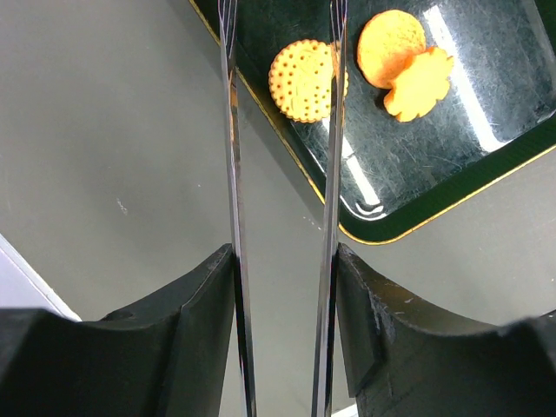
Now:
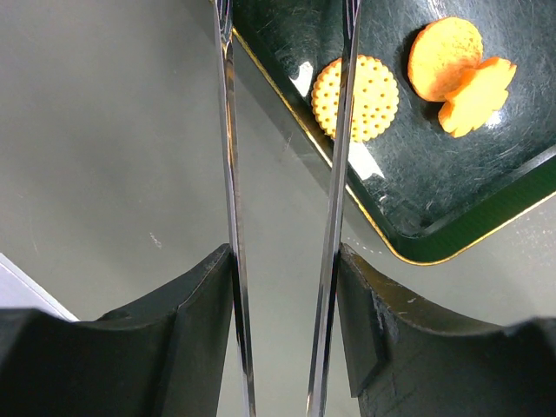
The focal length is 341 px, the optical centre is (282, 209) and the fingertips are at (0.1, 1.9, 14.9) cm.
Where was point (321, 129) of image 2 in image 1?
[277, 107]
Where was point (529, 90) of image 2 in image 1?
[472, 84]
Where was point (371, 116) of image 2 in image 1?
[322, 97]
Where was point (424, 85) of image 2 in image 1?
[372, 71]
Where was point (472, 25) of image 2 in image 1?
[414, 18]
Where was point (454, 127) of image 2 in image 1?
[398, 110]
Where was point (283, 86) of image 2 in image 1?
[241, 63]
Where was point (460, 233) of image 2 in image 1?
[409, 216]
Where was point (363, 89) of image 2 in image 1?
[315, 71]
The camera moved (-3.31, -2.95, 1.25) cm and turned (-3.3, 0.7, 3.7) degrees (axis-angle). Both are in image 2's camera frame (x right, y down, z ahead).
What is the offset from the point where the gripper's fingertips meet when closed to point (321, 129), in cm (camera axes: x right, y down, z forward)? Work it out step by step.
In image 1: (277, 107)
Lens distortion: small
Corrected for the turn = (277, 107) rotated by (3.3, -0.7, -3.7) degrees = (265, 86)
Parallax in x = 265 - 321 = -56 px
Pixels from centre = 265 - 282 = -17 px
Depth = (focal length × move right - pixels from centre × move ahead) / parallax = (341 × (-3.31) - (-17) × 1.25) / (-56) = (-1128.71 - (-21.25)) / (-56) = -1107.46 / (-56) = 19.8 cm
Right of the camera = (x - centre x) × depth / focal length = (321 - 282) × 19.8 / 341 = 2.3 cm
Down from the camera = (y - centre y) × depth / focal length = (129 - 209) × 19.8 / 341 = -4.6 cm
Offset = (right, down, depth) - fingertips = (2.3, -4.6, 19.8) - (0.1, 1.9, 14.9) = (2.2, -6.5, 4.9) cm
Would closing now pinch that exact spot? no
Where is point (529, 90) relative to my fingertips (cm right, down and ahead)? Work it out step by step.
In image 1: (472, 84)
Lens distortion: small
Corrected for the turn = (472, 84) rotated by (3.3, -0.7, -3.7) degrees = (462, 50)
Parallax in x = 462 - 529 = -67 px
Pixels from centre = 462 - 282 = 180 px
Depth = (focal length × move right - pixels from centre × move ahead) / parallax = (341 × (-3.31) - 180 × 1.25) / (-67) = (-1128.71 - 225) / (-67) = -1353.71 / (-67) = 20.2 cm
Right of the camera ≈ 14.9 cm
Down from the camera ≈ -7.2 cm
Offset = (right, down, depth) - fingertips = (14.9, -7.2, 20.2) - (0.1, 1.9, 14.9) = (14.8, -9.1, 5.3) cm
Would closing now pinch that exact spot? no
